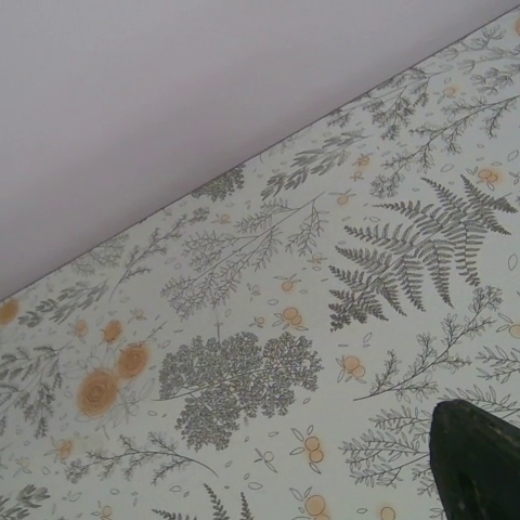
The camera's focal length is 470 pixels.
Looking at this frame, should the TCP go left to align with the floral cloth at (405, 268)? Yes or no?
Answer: No.
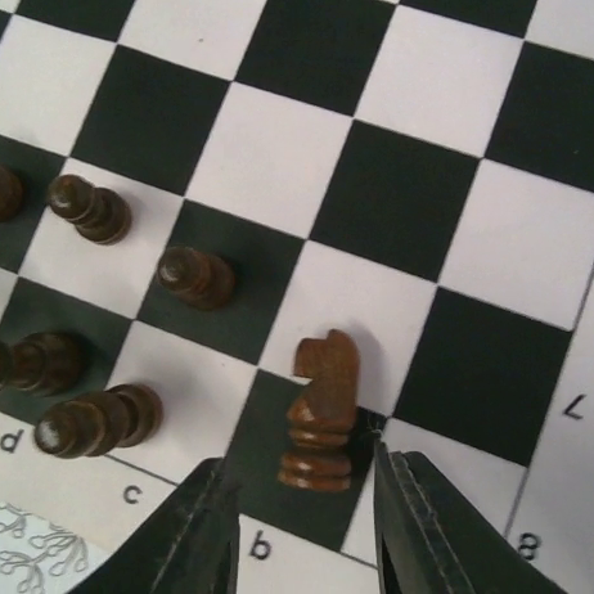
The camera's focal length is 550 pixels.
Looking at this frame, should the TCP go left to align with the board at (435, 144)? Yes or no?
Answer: No.
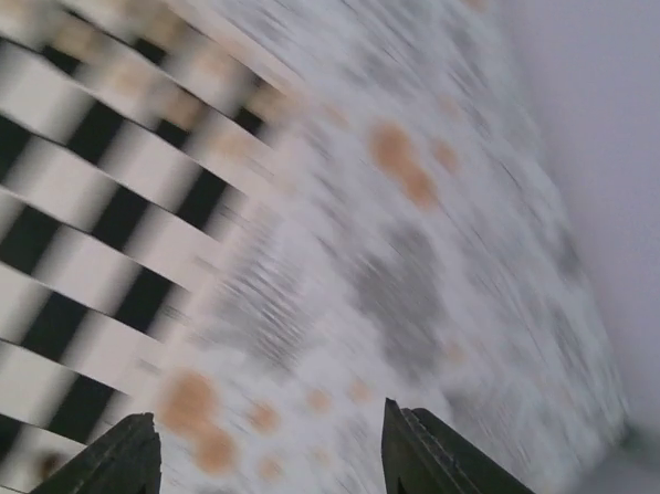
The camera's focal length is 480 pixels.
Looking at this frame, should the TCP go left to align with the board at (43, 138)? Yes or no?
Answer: Yes.
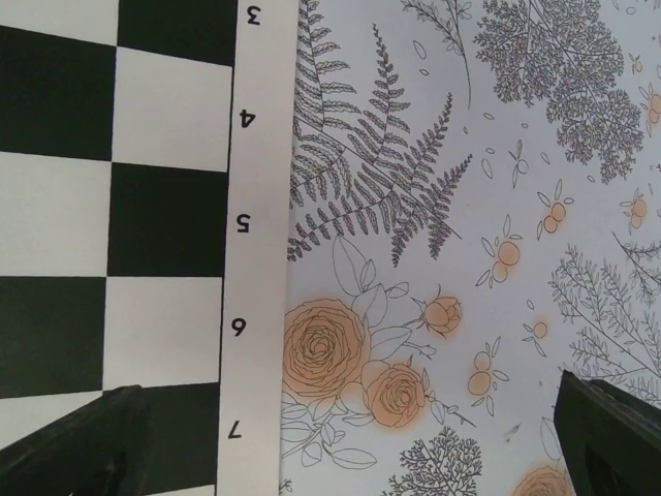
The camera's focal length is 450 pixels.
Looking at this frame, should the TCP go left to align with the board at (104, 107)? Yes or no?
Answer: Yes.
